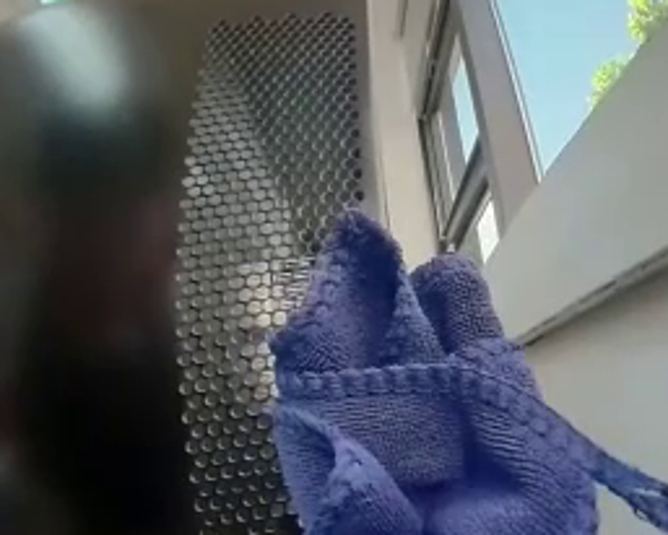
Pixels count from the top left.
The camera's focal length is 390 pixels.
The real-world distance between the spot at <385, 48> and the spot at <656, 128> is approximately 2.76m.
Straight-line distance, the spot at <528, 138> to the spot at <445, 146>: 1.07m.
The z-distance from the camera to the spot at <560, 99> is 0.92m.
The camera's distance to the spot at <424, 240> is greater than its distance to the spot at <528, 138> by 0.96m.
Measured point to point, the spot at <440, 154> and the spot at <424, 240> are 0.49m apart.
Of the two, the spot at <445, 146> and the spot at <656, 128>, the farther is the spot at <445, 146>.
The spot at <440, 154> lies at roughly 2.09m from the camera.
